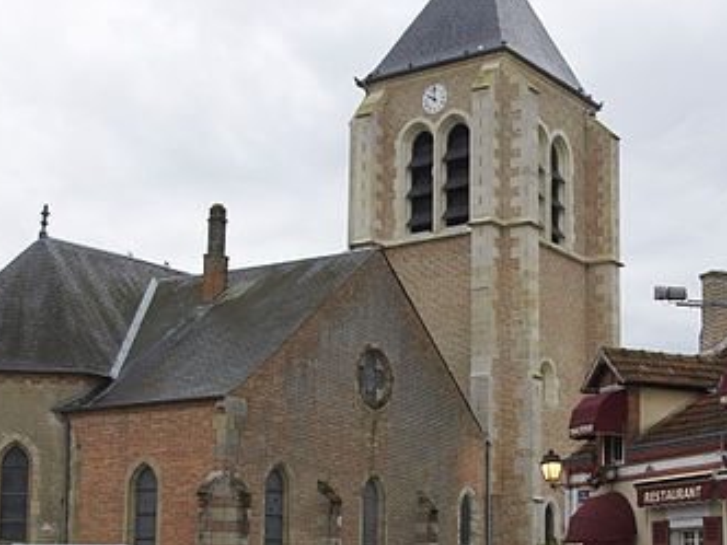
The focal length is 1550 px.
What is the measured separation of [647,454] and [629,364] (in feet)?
5.27

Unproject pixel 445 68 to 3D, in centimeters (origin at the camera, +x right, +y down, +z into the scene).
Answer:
(262, -645, 4939)

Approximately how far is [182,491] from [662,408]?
1228 cm

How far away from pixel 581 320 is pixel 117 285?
1506 centimetres

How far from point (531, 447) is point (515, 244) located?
6237 millimetres

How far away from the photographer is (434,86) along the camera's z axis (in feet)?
163

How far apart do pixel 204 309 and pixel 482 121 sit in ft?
39.0

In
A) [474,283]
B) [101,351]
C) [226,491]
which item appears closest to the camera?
[226,491]

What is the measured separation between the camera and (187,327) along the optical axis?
3923cm

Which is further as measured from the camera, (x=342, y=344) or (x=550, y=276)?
(x=550, y=276)

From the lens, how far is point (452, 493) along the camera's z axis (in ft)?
130

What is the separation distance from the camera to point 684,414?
25.3 meters

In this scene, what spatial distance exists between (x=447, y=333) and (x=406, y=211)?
4866 millimetres

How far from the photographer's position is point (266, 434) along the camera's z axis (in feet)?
112

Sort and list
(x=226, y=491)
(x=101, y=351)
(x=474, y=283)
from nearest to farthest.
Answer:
(x=226, y=491) < (x=101, y=351) < (x=474, y=283)

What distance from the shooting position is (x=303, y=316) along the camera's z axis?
35.5 meters

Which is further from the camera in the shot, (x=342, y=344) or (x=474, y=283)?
(x=474, y=283)

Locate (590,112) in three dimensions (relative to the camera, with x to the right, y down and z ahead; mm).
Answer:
(7644, -5409, 52044)

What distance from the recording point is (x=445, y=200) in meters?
48.2

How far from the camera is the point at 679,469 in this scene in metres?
23.9

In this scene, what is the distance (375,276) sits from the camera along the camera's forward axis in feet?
124

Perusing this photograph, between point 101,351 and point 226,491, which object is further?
point 101,351

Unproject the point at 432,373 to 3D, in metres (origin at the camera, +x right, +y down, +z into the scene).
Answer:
(1.76, 2.57, 39.39)
